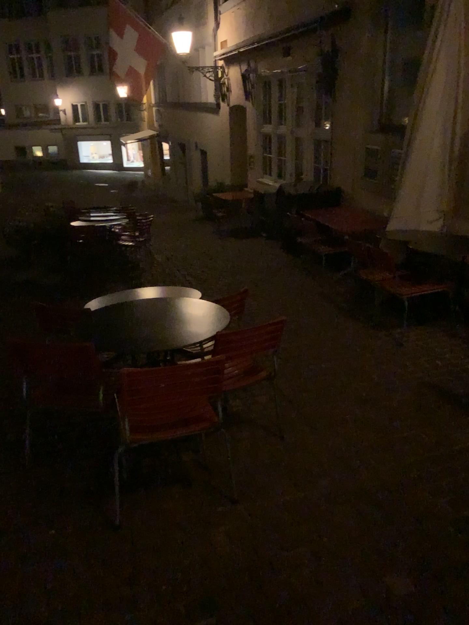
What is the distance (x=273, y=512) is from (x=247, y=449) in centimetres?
54

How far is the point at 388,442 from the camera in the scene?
9.25 feet

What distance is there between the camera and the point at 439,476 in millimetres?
2488

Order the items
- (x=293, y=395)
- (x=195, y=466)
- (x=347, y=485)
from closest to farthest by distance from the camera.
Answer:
1. (x=347, y=485)
2. (x=195, y=466)
3. (x=293, y=395)

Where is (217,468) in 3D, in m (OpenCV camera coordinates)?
(-0.08, 0.83, 2.64)

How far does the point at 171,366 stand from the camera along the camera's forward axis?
2.08m

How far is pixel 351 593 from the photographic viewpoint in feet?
6.14

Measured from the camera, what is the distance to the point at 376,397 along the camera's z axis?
10.9ft

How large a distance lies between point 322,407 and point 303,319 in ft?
5.46

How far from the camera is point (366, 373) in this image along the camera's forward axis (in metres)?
3.69

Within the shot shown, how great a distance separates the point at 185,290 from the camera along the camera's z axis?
10.3 feet

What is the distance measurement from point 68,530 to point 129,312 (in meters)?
1.08

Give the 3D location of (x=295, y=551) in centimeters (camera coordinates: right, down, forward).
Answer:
(25, 98, 207)

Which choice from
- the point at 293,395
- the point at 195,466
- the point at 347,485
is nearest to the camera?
the point at 347,485

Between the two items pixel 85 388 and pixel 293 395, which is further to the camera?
pixel 293 395

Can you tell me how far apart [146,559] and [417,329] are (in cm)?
311

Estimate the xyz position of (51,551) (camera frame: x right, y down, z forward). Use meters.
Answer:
(-0.74, 1.00, 2.10)

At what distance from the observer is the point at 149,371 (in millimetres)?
2021

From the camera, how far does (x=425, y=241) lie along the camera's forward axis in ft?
15.0

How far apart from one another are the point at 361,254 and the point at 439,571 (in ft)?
9.72

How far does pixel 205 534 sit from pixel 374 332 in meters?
2.70

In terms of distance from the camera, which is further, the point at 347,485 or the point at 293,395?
the point at 293,395
